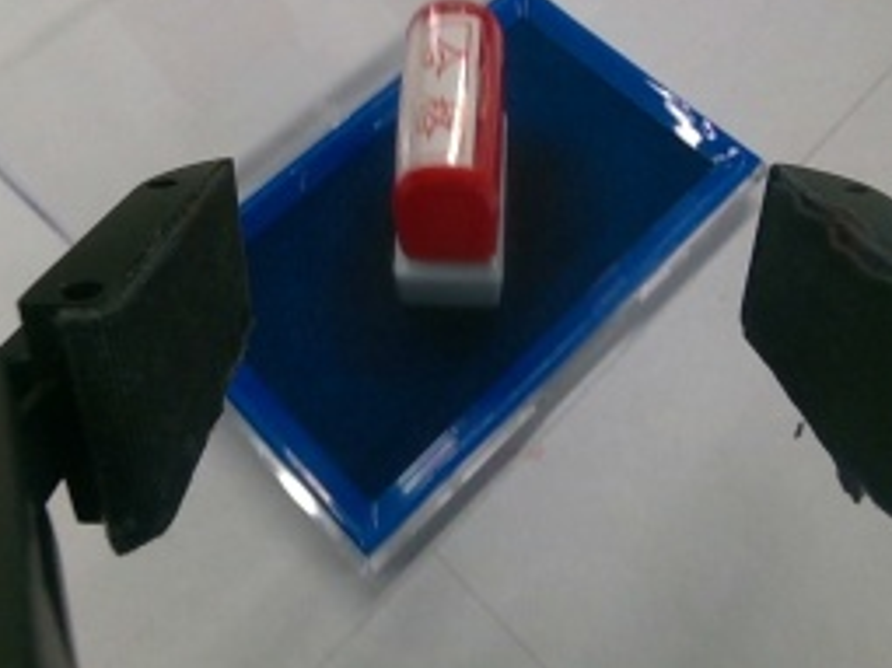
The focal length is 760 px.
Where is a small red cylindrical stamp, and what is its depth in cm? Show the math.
Location: (449, 124)
Edge pixels: (447, 1), (447, 260)
Apparent size = 260 - 1 = 259 px
Real size ≈ 5.2 cm
Depth = focal length · real size / apparent size = 760 · 5.2 / 259 = 15.3 cm
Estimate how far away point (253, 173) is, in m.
0.206
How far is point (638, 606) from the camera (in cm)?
16.4
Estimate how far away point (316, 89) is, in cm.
21.6
